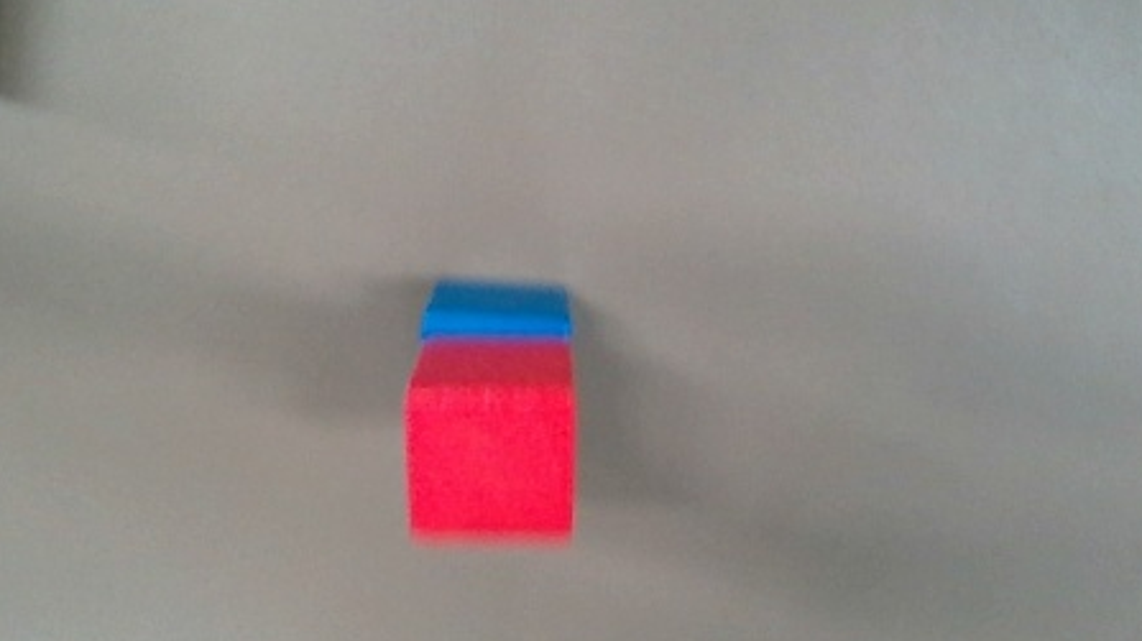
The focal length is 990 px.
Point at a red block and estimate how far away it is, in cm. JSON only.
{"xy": [491, 455], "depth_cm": 28.7}
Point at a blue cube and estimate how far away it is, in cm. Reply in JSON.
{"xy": [496, 310], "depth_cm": 33.5}
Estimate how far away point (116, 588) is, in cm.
41.9
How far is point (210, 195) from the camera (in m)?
0.36
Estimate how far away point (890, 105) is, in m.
0.35
